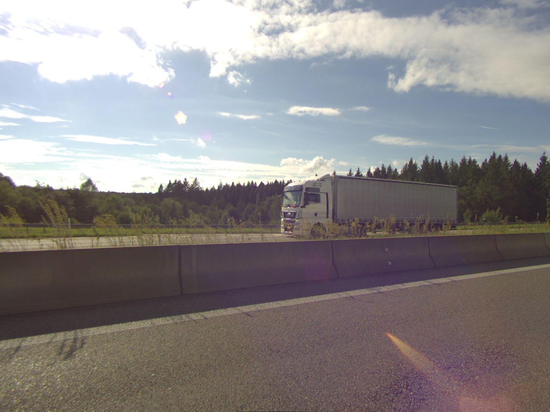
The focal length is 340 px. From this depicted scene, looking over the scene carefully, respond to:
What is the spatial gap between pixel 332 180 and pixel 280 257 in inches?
633

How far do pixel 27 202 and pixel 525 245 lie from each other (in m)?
91.2

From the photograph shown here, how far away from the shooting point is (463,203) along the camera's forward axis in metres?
29.8

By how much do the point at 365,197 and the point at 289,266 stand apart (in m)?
17.7

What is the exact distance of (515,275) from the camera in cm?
780

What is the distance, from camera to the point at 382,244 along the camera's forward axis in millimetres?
8686

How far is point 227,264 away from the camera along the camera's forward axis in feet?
21.2

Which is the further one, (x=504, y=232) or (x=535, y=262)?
(x=504, y=232)

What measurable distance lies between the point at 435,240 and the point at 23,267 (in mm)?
9665

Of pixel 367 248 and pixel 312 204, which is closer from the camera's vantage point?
pixel 367 248

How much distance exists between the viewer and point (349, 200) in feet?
76.4

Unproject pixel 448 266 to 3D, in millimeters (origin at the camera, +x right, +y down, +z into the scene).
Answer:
(4519, 1518, 8784)

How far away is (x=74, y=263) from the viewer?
17.3ft

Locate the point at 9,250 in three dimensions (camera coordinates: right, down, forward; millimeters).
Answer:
(-3779, 609, 4854)

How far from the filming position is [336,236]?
869cm

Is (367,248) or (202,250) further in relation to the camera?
(367,248)

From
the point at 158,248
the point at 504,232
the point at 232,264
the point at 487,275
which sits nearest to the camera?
the point at 158,248

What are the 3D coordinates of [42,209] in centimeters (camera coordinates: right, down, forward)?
(-5426, 76, 7944)

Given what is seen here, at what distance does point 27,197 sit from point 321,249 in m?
89.7

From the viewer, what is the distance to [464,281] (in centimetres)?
709

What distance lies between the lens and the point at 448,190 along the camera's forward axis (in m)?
28.8

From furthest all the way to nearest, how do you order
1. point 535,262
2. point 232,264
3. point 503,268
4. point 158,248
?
1. point 535,262
2. point 503,268
3. point 232,264
4. point 158,248

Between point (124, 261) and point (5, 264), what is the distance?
156 cm
